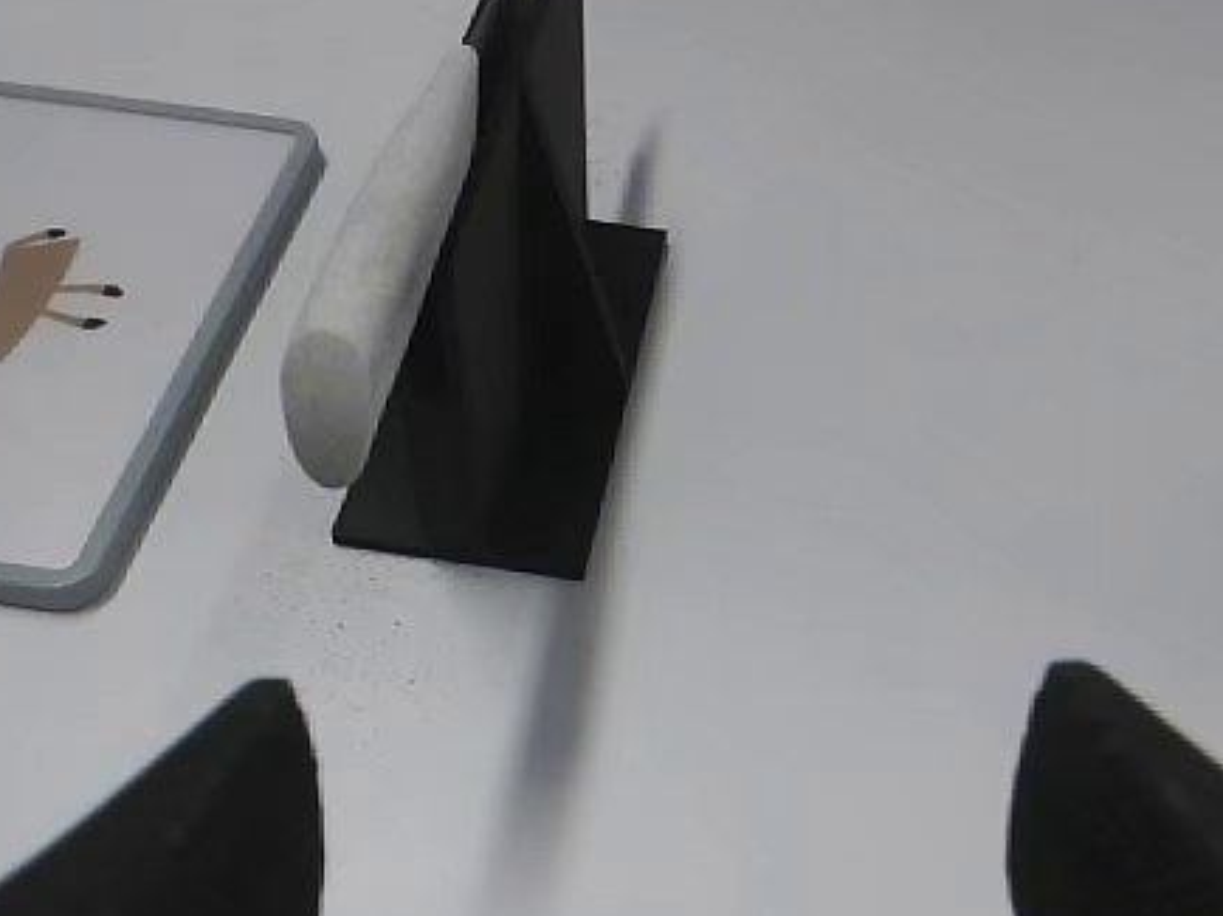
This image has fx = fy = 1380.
Which side should I shove the handle from, left or right, so it slides out of the frame across the more distant side edge? Answer: left
If the camera swivels sideways, in which direction, right or left, is the handle lost before it is ever centred? Answer: right
